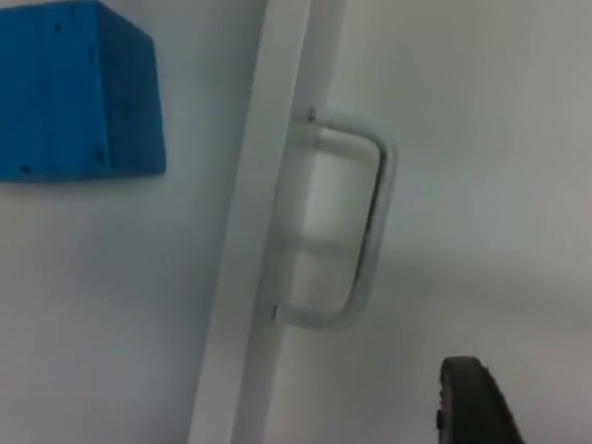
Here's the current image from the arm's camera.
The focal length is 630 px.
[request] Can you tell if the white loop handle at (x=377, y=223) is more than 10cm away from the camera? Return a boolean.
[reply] True
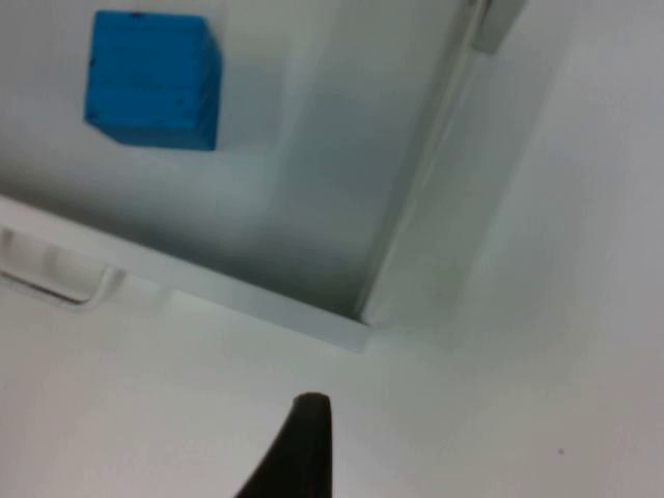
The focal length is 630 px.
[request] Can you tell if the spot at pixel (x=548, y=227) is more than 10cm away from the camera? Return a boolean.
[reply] True
